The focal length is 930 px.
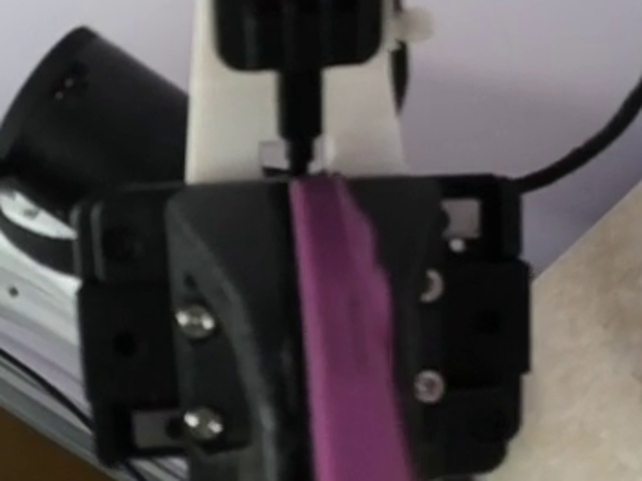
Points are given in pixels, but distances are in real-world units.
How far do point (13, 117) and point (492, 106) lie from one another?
468 mm

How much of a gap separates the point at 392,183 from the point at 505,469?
16.37 inches

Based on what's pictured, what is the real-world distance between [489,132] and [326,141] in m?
0.493

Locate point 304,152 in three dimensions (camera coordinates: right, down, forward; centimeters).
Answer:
(-0.4, -2.0, 20.8)

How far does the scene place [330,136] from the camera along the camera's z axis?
0.682 ft

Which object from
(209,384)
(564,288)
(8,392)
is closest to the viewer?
(209,384)

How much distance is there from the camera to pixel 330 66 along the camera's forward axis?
0.187 metres

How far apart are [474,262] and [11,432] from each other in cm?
152.9

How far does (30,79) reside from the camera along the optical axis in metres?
0.263

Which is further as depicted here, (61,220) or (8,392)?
(8,392)

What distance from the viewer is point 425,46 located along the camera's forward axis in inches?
25.82

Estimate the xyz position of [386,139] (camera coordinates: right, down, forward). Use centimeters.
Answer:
(1.5, -2.3, 21.3)

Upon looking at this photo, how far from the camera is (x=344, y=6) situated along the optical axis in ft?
0.595

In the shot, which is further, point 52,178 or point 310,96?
point 52,178

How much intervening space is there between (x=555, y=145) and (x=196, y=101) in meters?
0.516

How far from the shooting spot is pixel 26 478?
159.1 centimetres

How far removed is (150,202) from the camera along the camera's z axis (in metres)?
0.189

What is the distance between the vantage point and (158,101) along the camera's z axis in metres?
0.276

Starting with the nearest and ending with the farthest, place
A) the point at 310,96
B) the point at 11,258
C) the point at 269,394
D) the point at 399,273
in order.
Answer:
the point at 269,394, the point at 399,273, the point at 310,96, the point at 11,258

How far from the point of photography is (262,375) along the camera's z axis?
0.420ft

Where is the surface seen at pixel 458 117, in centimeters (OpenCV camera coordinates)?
(10.0, -9.0, 67.9)

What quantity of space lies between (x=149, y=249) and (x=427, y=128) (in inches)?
20.20

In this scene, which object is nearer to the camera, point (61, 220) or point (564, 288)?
point (61, 220)
